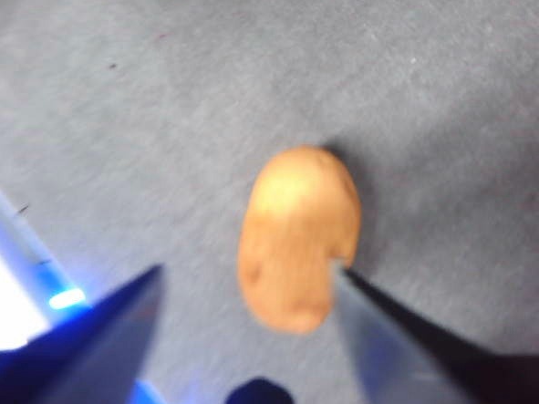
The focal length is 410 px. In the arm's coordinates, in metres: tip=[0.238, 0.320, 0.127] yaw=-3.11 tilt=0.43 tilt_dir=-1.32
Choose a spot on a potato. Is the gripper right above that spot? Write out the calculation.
Potato: pixel (300, 236)
Where the gripper would land: (265, 254)
Gap right in the picture ≈ 0.016 m
Gap up in the picture ≈ 0.008 m
Picture right, in the arm's axes = (cos(yaw), sin(yaw)) = (cos(-3.11), sin(-3.11)) = (-1.000, -0.032)
Picture up, in the arm's axes = (-sin(yaw), cos(yaw)) = (0.032, -1.000)
Move = gap right · picture right + gap up · picture up = 0.016 · (-1.000, -0.032) + 0.008 · (0.032, -1.000) = (-0.016, -0.009) m
Goal = tip + move = (0.238, 0.320) + (-0.016, -0.009) = (0.222, 0.311) m
Length of the move = √((-0.016)² + (-0.009)²) = 0.018 m
Lined up (within 0.02 m)? 0.018 < 0.02, so yes
